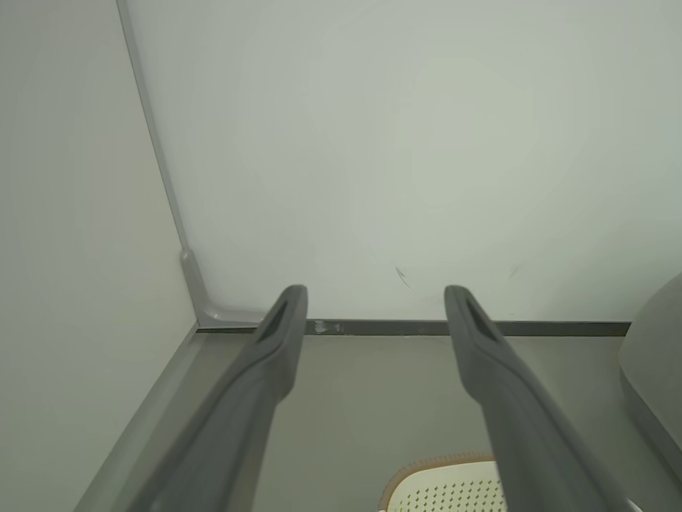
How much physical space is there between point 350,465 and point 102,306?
0.481m

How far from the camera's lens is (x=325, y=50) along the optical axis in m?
0.606

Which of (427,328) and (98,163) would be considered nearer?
(98,163)

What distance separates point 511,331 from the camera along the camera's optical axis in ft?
2.746

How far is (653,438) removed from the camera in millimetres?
529

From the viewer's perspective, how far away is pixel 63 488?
502mm

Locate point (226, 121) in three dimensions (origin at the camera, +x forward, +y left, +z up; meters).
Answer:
(0.687, 0.217, 0.256)

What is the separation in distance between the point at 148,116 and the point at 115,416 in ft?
1.723

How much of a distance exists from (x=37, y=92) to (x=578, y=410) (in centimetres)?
102.2

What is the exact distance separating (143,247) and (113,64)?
12.29 inches

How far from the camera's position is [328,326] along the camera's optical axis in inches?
35.20

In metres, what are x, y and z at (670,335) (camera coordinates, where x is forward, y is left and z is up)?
(0.477, -0.512, -0.126)

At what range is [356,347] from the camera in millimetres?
853

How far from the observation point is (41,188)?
47.8 centimetres

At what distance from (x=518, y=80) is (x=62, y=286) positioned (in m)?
0.789

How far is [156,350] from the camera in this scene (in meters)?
0.716

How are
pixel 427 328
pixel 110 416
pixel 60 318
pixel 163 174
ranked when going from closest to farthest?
pixel 60 318, pixel 110 416, pixel 163 174, pixel 427 328

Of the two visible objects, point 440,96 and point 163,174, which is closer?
point 440,96

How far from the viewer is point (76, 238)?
53.4 cm

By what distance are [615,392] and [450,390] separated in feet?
1.148

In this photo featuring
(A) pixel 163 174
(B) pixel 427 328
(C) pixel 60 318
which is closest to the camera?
(C) pixel 60 318

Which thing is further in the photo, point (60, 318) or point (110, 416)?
point (110, 416)

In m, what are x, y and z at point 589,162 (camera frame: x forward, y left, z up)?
(0.633, -0.496, 0.187)
